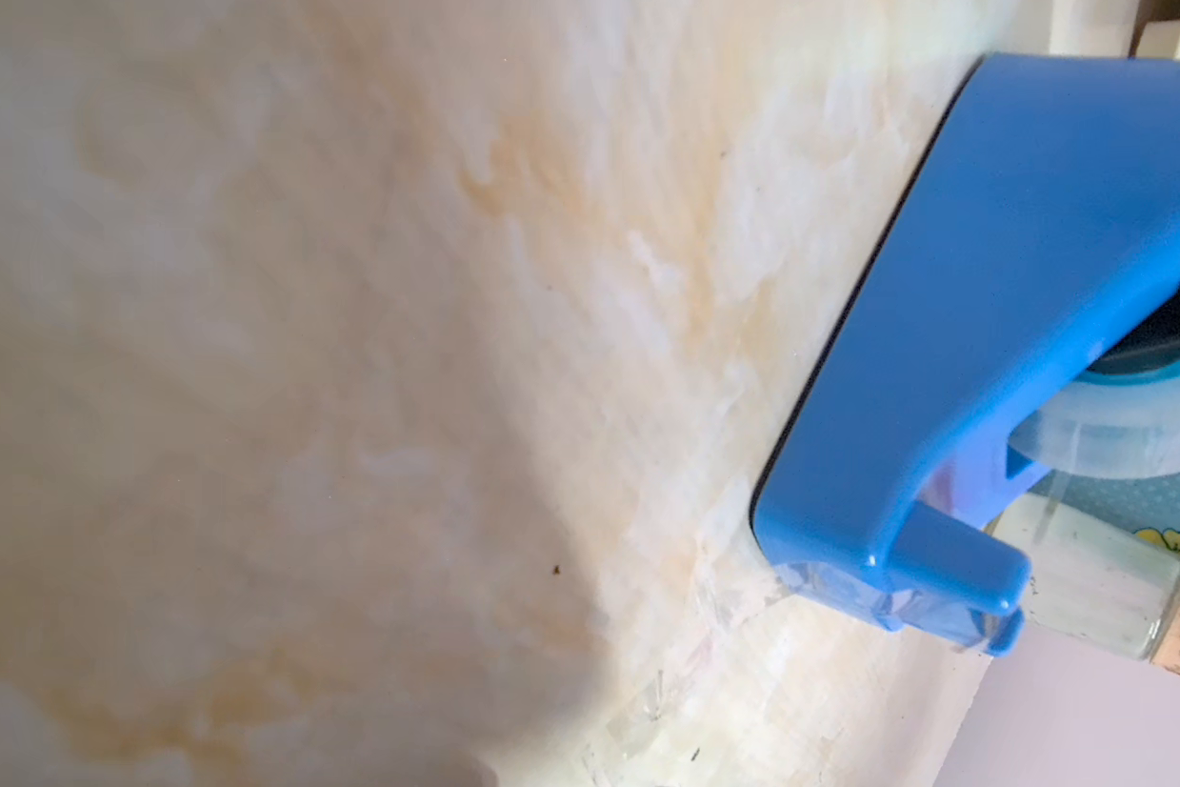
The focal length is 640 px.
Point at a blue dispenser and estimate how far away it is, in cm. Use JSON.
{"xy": [1011, 322], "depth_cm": 11.3}
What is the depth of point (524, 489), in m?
0.079
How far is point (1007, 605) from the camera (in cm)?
10.6
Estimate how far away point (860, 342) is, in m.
0.124
